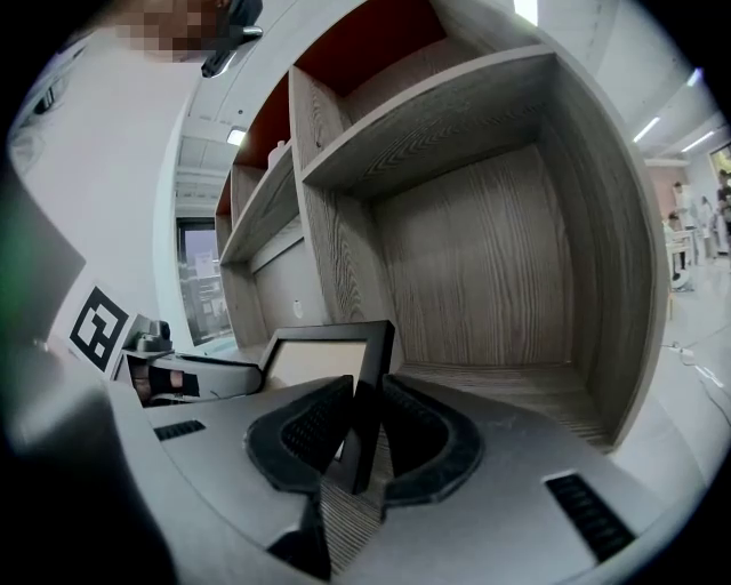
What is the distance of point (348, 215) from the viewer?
8.46 inches

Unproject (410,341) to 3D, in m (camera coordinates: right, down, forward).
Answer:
(0.065, 0.081, 0.270)

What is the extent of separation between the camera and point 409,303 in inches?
10.27

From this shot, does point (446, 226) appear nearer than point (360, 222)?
Yes

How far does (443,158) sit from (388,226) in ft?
0.40

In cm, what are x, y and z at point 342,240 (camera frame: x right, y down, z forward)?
(-3.4, -6.1, 20.0)

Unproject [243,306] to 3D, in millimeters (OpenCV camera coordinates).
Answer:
(-495, 60, 587)

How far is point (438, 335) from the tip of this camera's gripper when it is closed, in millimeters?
173

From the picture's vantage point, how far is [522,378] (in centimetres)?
15.4

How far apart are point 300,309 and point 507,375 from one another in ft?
1.51

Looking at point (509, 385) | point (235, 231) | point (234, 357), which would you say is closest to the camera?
point (509, 385)

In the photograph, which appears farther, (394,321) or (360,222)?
(394,321)

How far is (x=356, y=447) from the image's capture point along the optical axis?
8.9cm

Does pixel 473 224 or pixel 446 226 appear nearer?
pixel 473 224

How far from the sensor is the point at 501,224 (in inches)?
6.63

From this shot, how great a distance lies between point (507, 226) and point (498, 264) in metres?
0.05

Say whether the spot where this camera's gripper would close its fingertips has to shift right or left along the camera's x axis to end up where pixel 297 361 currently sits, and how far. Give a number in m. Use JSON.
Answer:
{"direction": "left", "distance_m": 0.057}

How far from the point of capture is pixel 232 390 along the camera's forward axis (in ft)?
0.38

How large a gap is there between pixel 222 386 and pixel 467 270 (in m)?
0.29

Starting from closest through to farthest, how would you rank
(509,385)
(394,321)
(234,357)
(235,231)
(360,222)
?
(509,385) < (360,222) < (394,321) < (235,231) < (234,357)

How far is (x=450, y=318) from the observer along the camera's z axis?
0.745 feet

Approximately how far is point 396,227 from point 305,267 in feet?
0.84

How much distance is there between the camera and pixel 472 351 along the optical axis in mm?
215

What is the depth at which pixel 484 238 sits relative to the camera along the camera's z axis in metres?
0.18

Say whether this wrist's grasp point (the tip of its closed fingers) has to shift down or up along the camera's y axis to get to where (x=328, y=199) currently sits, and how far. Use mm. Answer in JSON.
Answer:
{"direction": "up", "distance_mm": 162}

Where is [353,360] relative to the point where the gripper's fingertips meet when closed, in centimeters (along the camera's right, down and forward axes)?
(-0.5, -0.3, 1.3)

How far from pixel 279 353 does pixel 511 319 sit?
266 millimetres
